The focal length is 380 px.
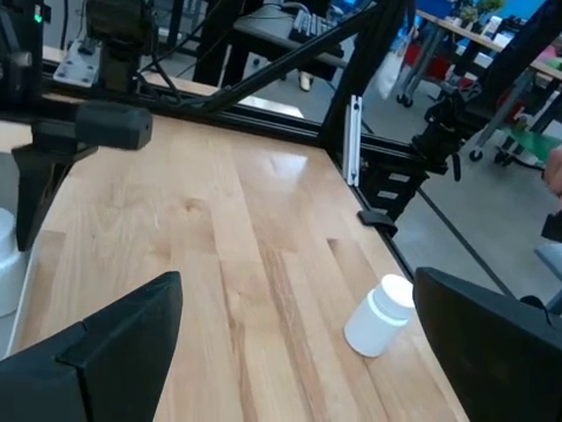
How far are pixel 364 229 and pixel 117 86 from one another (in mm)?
409

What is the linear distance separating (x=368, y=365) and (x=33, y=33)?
0.342 m

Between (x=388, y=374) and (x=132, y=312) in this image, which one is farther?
(x=388, y=374)

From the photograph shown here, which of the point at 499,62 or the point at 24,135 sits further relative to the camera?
the point at 499,62

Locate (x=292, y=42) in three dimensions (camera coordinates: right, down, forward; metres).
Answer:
(0.028, -0.445, 1.008)

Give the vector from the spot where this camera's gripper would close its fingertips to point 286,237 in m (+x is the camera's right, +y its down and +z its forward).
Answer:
(0.001, 0.010, 0.332)

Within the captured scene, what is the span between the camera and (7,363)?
0.058 metres

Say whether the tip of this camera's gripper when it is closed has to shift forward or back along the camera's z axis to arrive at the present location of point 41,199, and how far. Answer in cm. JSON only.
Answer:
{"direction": "forward", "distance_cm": 10.4}

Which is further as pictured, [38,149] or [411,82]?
[411,82]

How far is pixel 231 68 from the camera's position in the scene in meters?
1.111

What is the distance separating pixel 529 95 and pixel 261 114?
157.49 inches

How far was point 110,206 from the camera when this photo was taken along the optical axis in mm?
377

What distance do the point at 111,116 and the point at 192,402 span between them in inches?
7.63

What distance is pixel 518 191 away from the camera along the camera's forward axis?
374.7cm

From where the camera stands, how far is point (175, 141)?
526 mm

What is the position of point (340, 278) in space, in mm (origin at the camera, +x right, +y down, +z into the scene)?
(64, 74, 418)

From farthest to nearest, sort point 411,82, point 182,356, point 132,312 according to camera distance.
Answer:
point 411,82 → point 182,356 → point 132,312

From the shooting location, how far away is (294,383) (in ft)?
0.970

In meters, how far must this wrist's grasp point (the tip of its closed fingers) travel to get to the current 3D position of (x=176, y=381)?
0.199

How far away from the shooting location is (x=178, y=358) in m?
0.278

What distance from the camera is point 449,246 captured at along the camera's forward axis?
7.993 feet

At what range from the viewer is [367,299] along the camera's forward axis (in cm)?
33.3

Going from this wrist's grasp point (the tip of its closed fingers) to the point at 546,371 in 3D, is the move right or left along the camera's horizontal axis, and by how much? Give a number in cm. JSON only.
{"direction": "right", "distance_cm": 4.0}

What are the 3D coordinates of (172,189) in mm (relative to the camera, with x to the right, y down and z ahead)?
(-127, -25, 438)

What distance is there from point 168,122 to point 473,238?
255.4 centimetres

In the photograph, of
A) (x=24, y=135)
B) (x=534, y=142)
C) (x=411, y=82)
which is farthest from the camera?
(x=411, y=82)

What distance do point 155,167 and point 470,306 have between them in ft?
1.413
